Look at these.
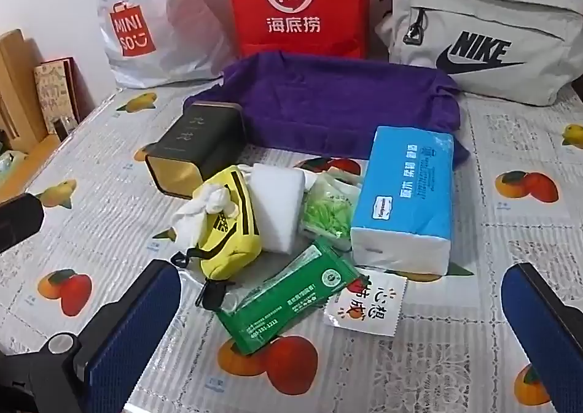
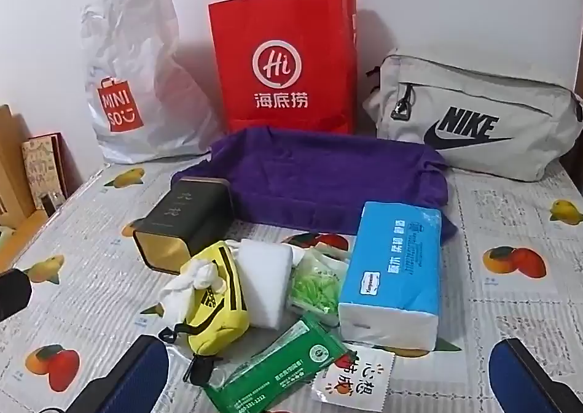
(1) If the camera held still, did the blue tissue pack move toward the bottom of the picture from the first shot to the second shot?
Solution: yes
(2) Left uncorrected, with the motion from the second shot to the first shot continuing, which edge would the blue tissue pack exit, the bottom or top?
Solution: top
